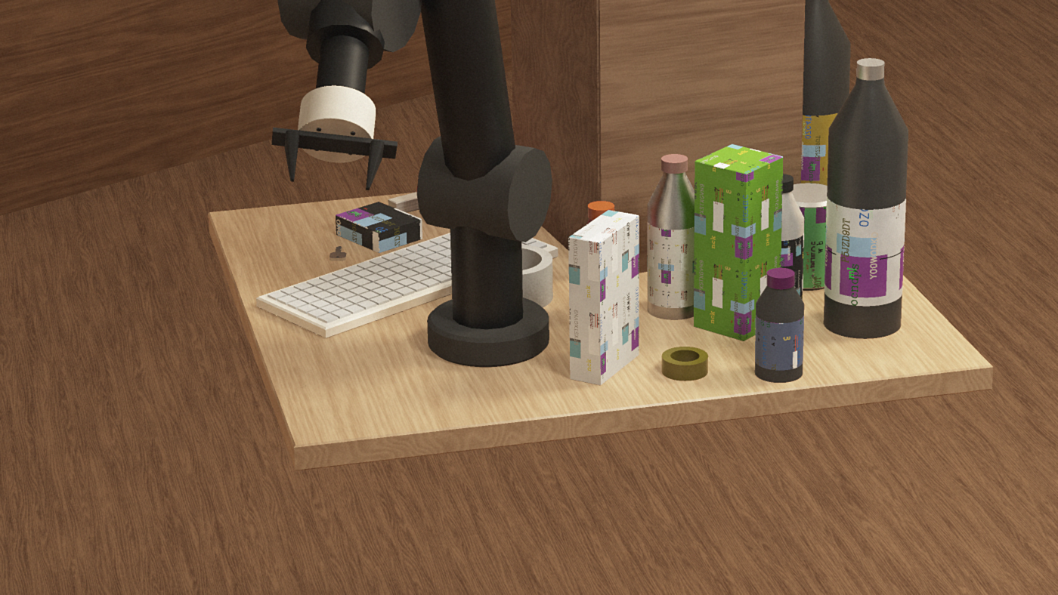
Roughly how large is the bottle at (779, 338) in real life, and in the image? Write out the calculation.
Actual size ≈ 12.6 cm
Edge pixels: (779, 268), (779, 382)
Apparent size = 382 - 268 = 114 px
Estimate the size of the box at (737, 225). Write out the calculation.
Actual size ≈ 21.7 cm
Edge pixels: (737, 339), (738, 146)
Apparent size = √((738 - 737)² + (339 - 146)²) = 193 px
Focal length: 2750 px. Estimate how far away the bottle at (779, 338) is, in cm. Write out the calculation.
Distance from the camera = focal length · actual size / apparent size = 2750 · 12.6 / 114 = 303.9 cm
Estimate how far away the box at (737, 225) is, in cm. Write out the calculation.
Distance from the camera = focal length · actual size / apparent size = 2750 · 21.7 / 193 = 309.2 cm
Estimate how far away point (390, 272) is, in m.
3.248
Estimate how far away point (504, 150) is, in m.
2.962
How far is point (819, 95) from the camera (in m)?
3.316
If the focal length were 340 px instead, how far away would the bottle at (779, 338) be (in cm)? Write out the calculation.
Distance from the camera = focal length · actual size / apparent size = 340 · 12.6 / 114 = 37.6 cm
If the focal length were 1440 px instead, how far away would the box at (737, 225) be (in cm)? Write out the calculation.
Distance from the camera = focal length · actual size / apparent size = 1440 · 21.7 / 193 = 161.9 cm
